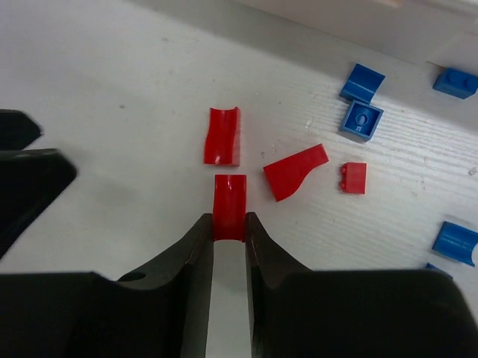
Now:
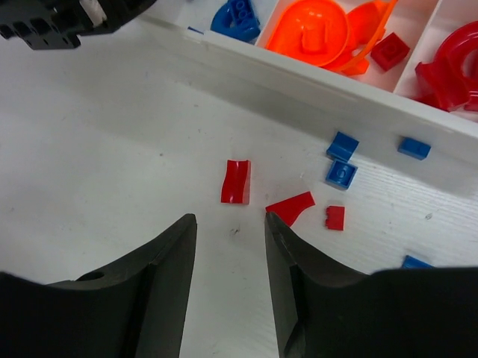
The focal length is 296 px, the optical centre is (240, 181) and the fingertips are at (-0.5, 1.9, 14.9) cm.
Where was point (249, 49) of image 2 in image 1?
out of view
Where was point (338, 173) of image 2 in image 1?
[357, 119]
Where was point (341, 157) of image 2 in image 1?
[361, 98]
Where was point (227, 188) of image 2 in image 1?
[211, 146]
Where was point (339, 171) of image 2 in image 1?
[358, 116]
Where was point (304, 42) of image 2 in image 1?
out of view
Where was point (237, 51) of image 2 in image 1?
out of view
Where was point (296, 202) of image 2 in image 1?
[302, 160]
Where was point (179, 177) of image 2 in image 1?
[148, 135]
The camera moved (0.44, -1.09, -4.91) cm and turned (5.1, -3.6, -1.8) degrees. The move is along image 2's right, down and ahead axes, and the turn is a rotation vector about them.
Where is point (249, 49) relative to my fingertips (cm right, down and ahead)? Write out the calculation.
In image 1: out of view, so can't triangulate
Depth by eye: about 16.1 cm
Right of the camera = (x - centre x) * depth / focal length = (249 - 240) * 16.1 / 296 = 0.5 cm
Down from the camera = (y - centre y) * depth / focal length = (49 - 181) * 16.1 / 296 = -7.2 cm
From the fingertips = (right, down, depth) - fingertips = (0.5, -7.2, 16.1) - (-0.5, 1.9, 14.9) = (1.0, -9.1, 1.2) cm
Between the fingers? no
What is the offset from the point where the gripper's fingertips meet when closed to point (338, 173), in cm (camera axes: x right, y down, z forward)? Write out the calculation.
In image 1: (357, 119)
Lens distortion: small
With the camera's turn undone = (357, 119) rotated by (-5.1, 3.6, 1.8) degrees = (379, 149)
Disparity in x = 379 - 338 = 41 px
Pixels from centre = 379 - 240 = 139 px
Depth = (focal length * move right - pixels from centre * move ahead) / disparity = (296 * 0.44 - 139 * (-4.91)) / 41 = (130.24 - (-682.49)) / 41 = 812.73 / 41 = 19.8 cm
Right of the camera = (x - centre x) * depth / focal length = (338 - 240) * 19.8 / 296 = 6.6 cm
Down from the camera = (y - centre y) * depth / focal length = (173 - 181) * 19.8 / 296 = -0.5 cm
From the fingertips = (right, down, depth) - fingertips = (6.6, -0.5, 19.8) - (-0.5, 1.9, 14.9) = (7.1, -2.4, 4.9) cm
Between the fingers? no
